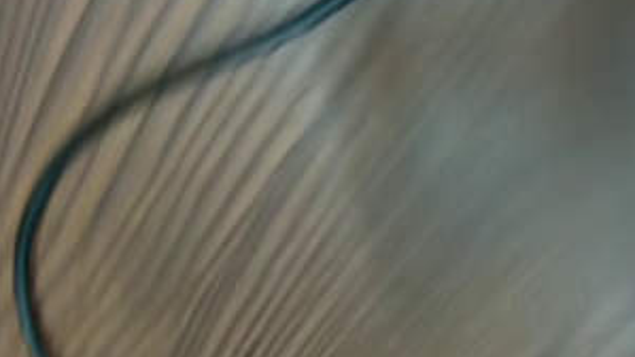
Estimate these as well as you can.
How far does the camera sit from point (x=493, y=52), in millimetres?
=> 167 millimetres, roughly.
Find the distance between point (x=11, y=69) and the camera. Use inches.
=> 8.1 inches.
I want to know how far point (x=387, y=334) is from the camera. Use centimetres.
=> Close to 20.9 centimetres.
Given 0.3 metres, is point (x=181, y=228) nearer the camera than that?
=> Yes
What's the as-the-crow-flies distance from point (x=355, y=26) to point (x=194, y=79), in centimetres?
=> Somewhere around 4.8 centimetres.
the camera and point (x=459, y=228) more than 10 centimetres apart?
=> Yes
